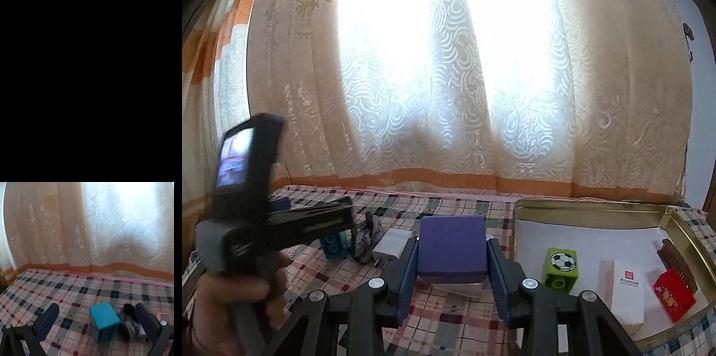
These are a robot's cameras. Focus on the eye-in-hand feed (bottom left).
What's the camera depth reading for the blue box at pixel (103, 322)? (in centimeters) Round it.
~10 cm

I need the actual distance from the surface at (68, 243) to the blue box at pixel (103, 322), not the on-screen one. (in centimeters) Round it.
~25 cm

How far apart are the surface at (82, 266) and the surface at (73, 349) in real space, point to point? (in centimeters) Round it.
~25 cm

How far into the scene is the surface at (73, 349), counting from the camera? (in centimeters) Round it.
~11 cm

How much distance separates the camera from the surface at (68, 243)? (in centimeters) Round it.
~28 cm

The surface at (116, 292) farther than the surface at (111, 348) by? (in centimeters) Round it.
~12 cm

Could you estimate how far the surface at (82, 266) is from the camera? (in centimeters) Round it.
~31 cm

Depth-wise, the surface at (117, 283) or the surface at (59, 242): which comes first?
the surface at (117, 283)

